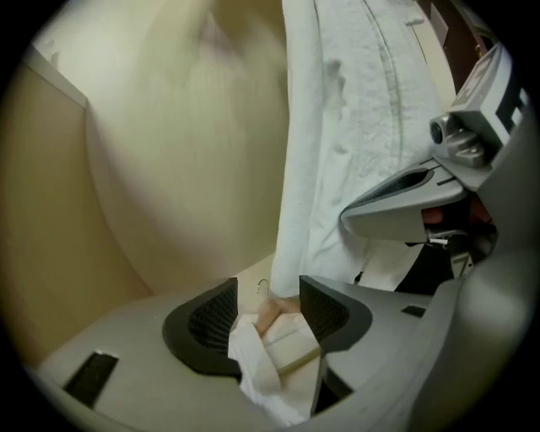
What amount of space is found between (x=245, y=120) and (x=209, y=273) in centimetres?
40.1

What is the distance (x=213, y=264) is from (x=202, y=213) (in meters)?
0.141

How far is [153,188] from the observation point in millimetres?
188

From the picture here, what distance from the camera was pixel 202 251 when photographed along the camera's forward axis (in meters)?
0.282

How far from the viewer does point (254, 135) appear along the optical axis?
283 millimetres

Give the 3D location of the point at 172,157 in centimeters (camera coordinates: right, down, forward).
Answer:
(-18.2, -10.8, 19.6)

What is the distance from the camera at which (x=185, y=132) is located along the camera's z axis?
19.6 centimetres

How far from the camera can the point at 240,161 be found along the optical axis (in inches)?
11.16

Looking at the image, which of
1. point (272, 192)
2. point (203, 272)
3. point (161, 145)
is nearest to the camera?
point (161, 145)

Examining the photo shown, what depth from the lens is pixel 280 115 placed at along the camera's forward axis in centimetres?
30.8

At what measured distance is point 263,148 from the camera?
30.9 cm

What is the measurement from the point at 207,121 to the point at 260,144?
136mm

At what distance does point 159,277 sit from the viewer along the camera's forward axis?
22.4cm

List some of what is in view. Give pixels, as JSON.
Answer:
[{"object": "wooden hanger", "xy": [272, 315]}, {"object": "bathrobe", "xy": [347, 126]}, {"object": "white garment", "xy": [257, 363]}]

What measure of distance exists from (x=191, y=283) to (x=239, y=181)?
0.291 m

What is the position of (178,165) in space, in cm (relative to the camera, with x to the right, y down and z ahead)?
(-17.4, -9.4, 20.8)

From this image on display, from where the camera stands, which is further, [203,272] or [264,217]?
[264,217]

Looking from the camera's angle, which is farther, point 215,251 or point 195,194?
point 215,251
